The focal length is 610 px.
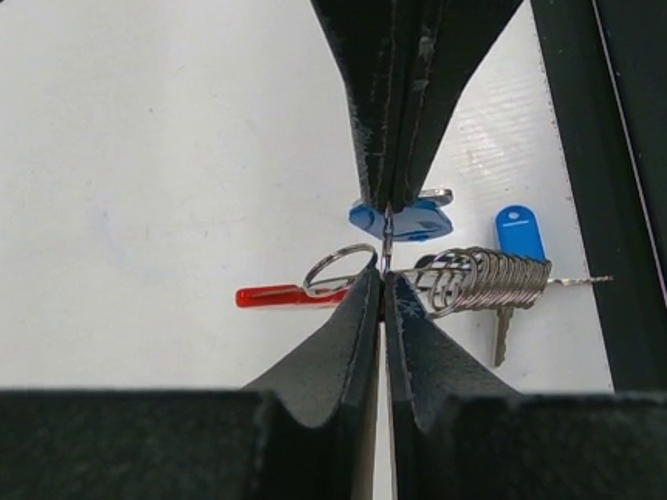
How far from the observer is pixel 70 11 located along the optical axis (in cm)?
45.5

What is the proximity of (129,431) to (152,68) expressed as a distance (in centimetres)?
42.8

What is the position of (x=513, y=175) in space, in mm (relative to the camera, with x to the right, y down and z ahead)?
(102, -42, 337)

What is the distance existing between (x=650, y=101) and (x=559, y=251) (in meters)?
0.097

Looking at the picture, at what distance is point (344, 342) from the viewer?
0.323 ft

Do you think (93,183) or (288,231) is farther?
(93,183)

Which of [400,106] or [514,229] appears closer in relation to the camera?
[400,106]

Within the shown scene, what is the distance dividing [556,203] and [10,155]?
15.02 inches

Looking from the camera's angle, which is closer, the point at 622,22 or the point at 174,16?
the point at 622,22

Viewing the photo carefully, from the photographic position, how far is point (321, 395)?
0.078m

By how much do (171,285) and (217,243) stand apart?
41 millimetres

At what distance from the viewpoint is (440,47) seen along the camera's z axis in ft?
0.293

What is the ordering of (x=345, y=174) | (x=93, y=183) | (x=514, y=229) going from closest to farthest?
(x=514, y=229) < (x=345, y=174) < (x=93, y=183)

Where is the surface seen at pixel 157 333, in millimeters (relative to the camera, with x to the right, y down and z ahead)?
(-111, 52, 398)

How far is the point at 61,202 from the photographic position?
1.428ft

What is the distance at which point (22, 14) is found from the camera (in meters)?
0.469

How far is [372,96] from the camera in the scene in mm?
99

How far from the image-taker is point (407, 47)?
9.0 cm

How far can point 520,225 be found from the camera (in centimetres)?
32.1

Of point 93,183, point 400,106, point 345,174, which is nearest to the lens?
point 400,106

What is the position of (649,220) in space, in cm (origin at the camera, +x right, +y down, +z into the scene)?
(16.9, -1.5, 31.0)

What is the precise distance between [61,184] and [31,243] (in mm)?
45

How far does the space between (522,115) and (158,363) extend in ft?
0.882
